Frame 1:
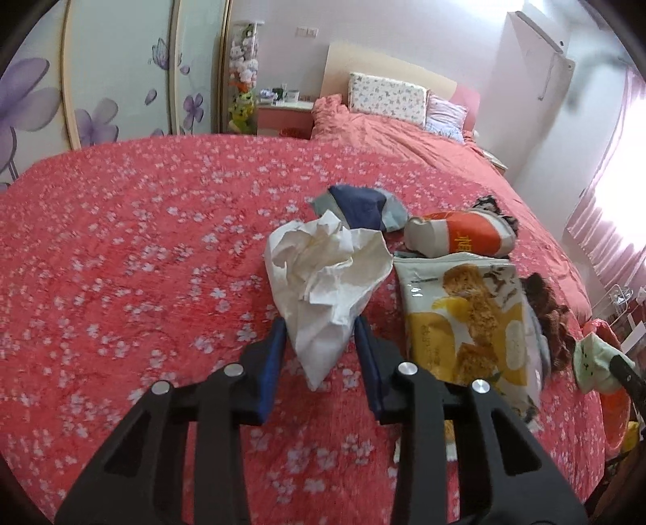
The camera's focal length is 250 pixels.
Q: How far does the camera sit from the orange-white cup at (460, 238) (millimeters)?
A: 174 millimeters.
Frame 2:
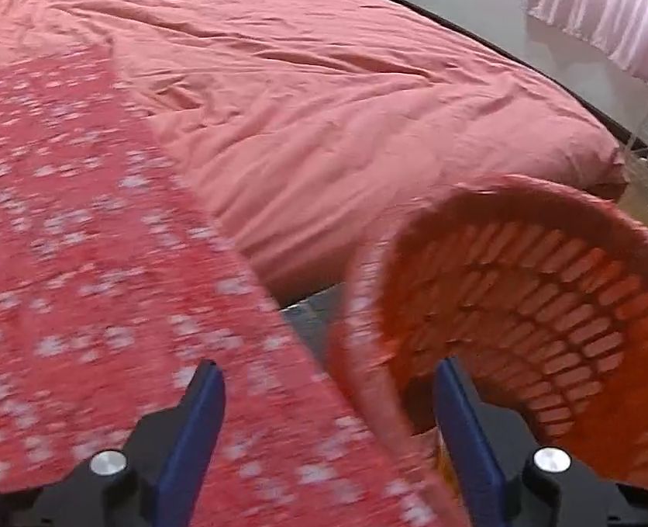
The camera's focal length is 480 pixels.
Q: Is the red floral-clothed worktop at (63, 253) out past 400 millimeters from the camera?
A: No.
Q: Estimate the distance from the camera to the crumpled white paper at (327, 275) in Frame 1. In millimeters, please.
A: 114 millimeters.
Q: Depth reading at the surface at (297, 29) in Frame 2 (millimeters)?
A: 1133 millimeters.
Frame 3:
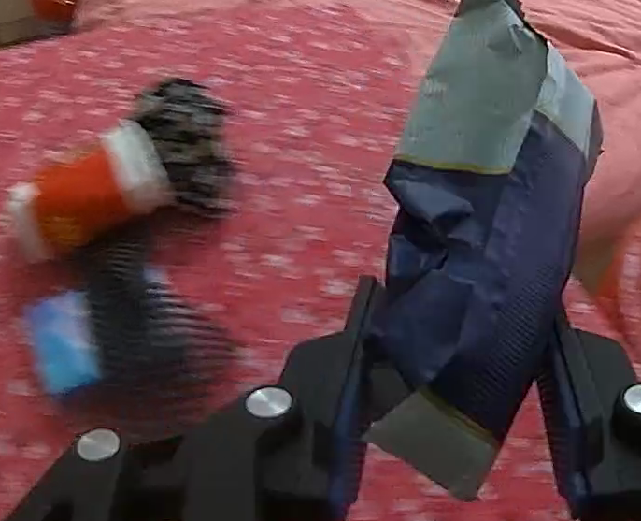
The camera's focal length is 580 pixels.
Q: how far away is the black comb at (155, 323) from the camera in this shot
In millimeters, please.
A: 255 millimeters.
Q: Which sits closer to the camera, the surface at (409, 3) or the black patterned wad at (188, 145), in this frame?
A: The black patterned wad at (188, 145).
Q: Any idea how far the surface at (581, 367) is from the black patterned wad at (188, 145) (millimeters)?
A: 256 millimeters.
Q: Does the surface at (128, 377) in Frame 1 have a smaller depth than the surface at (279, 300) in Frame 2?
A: Yes.
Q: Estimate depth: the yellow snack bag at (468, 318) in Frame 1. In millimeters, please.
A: 128 millimeters.
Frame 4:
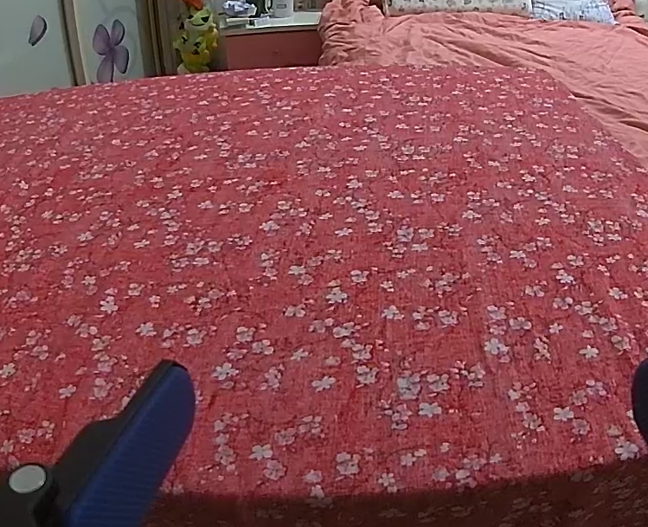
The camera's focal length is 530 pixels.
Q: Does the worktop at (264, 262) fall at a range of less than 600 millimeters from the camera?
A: Yes.
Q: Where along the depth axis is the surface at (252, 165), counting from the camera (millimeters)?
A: 451 millimeters.
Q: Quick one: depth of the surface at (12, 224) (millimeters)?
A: 397 millimeters.
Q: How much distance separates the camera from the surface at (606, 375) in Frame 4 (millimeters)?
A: 246 millimeters.
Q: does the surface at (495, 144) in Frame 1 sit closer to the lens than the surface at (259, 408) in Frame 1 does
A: No.
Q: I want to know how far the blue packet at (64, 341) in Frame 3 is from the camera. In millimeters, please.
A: 244 millimeters.
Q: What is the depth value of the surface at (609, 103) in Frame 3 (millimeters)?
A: 863 millimeters.
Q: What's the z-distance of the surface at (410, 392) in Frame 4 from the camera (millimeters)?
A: 254 millimeters.
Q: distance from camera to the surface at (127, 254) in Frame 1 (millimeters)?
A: 162 millimeters.
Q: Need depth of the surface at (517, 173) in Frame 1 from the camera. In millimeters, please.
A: 2238 millimeters.
